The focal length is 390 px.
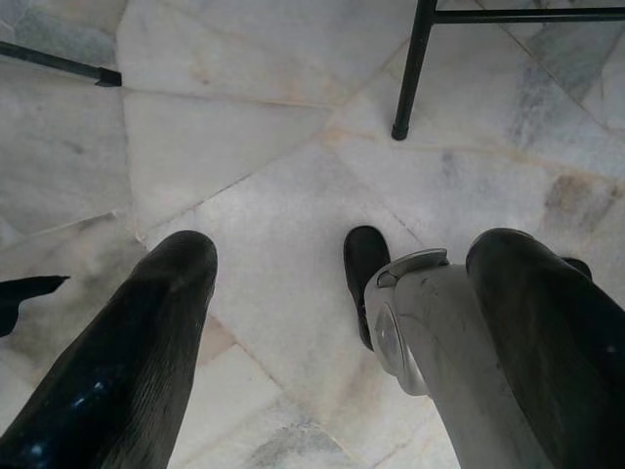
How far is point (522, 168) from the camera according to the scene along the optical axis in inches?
23.59

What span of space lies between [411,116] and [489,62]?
0.464ft

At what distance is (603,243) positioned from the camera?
59.9 centimetres

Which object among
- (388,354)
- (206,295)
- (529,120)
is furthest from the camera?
(529,120)

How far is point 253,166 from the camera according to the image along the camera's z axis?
61.1 cm

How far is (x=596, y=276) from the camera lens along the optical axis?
60.5 centimetres

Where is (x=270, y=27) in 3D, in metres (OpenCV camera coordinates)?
(-0.065, -0.315, 0.605)

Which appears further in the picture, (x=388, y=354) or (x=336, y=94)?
(x=336, y=94)

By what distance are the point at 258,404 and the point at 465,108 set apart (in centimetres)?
55.7

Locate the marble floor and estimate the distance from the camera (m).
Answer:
(245, 128), 0.611 m

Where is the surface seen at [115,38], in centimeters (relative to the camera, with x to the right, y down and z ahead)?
(-30.9, -30.5, 61.6)

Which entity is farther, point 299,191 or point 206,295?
point 299,191

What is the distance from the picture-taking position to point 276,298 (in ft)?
2.011

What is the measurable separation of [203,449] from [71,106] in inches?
23.02

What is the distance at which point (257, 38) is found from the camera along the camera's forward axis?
1.990ft

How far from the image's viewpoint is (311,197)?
609 millimetres

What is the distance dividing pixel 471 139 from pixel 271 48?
1.100 feet

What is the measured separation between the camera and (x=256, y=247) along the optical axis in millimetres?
614
